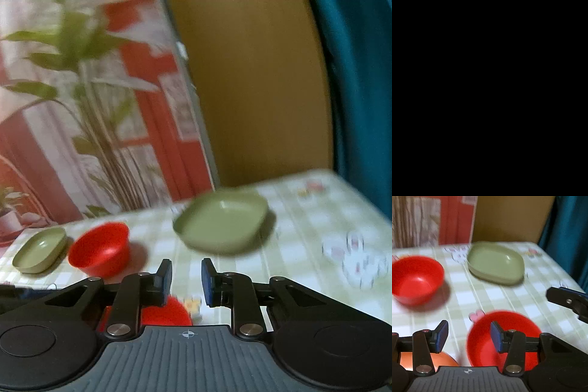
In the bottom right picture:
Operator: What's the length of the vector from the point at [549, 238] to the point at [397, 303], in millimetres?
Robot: ~599 millimetres
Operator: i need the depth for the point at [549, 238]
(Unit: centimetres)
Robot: ~58.2 centimetres
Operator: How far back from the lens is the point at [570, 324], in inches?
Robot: ~12.6 inches
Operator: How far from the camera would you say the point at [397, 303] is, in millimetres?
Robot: ~250 millimetres
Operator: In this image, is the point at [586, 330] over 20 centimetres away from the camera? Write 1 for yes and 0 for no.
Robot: 1
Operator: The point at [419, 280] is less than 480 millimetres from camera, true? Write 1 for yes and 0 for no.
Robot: 1
